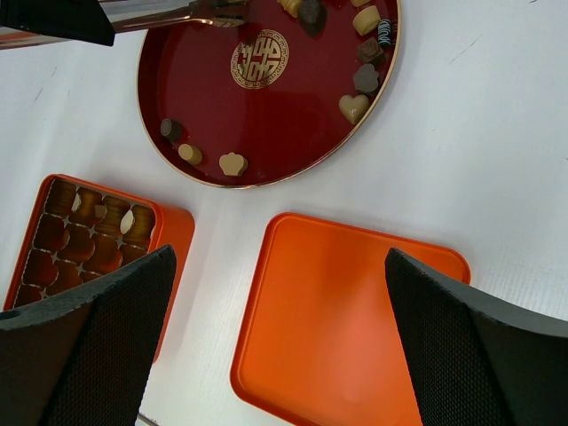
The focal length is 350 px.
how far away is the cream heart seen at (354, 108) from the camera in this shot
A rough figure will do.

32cm

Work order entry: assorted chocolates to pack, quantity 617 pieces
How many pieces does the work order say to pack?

The work order says to pack 617 pieces.

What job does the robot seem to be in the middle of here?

It seems to be moving chocolates between a round tray and a divided orange box.

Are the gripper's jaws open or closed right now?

They are open.

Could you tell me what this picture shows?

Dark gripper fingers reach over a white table with a round dark red tray of chocolate-like pieces, a divided orange box and a flat orange rectangular piece, while another metallic tool is visible at the top left.

